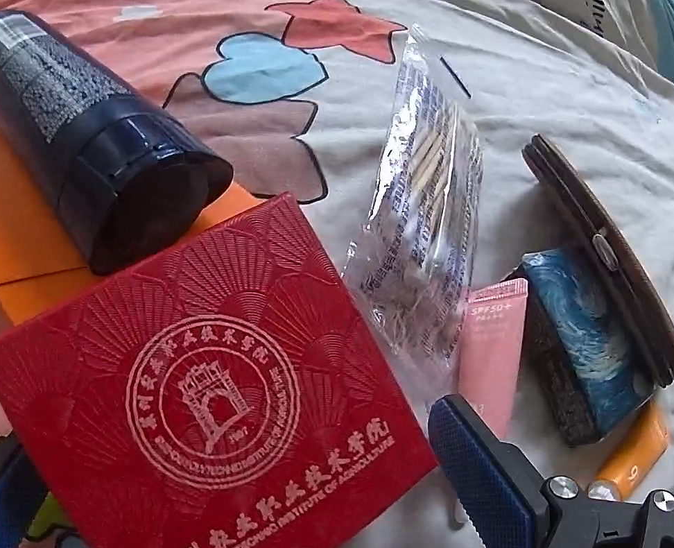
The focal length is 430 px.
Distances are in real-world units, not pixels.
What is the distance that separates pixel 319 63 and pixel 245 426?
182 millimetres

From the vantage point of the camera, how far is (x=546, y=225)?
17.2 centimetres

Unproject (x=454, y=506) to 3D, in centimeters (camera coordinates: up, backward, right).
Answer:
(-6.6, -10.9, 3.7)

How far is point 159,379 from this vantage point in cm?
6.5

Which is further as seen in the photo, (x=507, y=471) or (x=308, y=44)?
(x=308, y=44)

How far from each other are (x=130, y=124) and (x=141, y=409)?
0.209 ft

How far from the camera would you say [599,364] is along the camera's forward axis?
0.382 feet

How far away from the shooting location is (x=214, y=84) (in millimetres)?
173

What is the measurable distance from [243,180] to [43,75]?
79mm

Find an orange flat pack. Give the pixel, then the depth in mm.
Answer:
[5, 223], 98 mm

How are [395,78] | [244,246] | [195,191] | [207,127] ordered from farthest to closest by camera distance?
[395,78], [207,127], [195,191], [244,246]

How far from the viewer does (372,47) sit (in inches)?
8.38

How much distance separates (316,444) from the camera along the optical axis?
0.247 ft

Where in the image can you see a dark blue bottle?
(82, 133)

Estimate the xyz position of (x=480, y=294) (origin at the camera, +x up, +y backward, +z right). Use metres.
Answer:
(-0.007, -0.135, 0.047)

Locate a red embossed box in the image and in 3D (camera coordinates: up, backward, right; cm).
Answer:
[200, 404], at (-2.2, -6.7, -2.3)

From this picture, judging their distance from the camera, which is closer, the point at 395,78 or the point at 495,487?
the point at 495,487

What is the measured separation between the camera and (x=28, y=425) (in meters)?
0.053

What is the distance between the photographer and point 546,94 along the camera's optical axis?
9.01 inches

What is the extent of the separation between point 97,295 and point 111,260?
0.033 m
